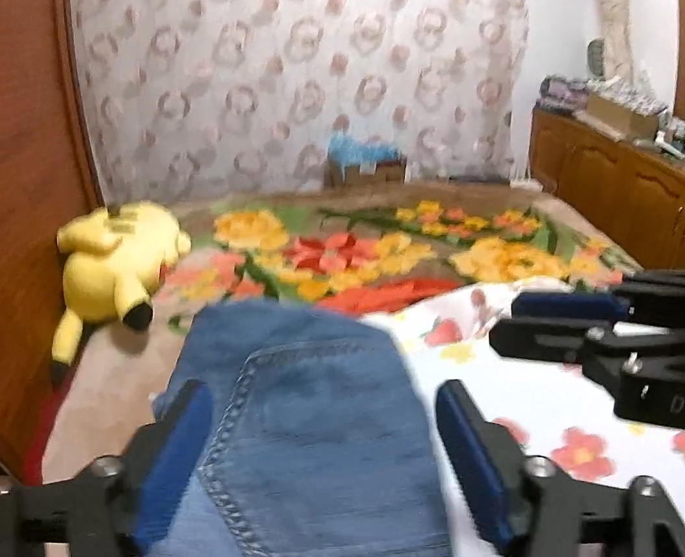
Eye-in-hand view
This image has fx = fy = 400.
* **viewer distance to the surface at column 650, row 410 (m):** 0.105
* **farthest of the surface at column 186, row 522 and the surface at column 277, row 473:** surface at column 277, row 473
* **Euclidean distance the surface at column 649, row 164 to the surface at column 186, row 522 (m):** 1.747
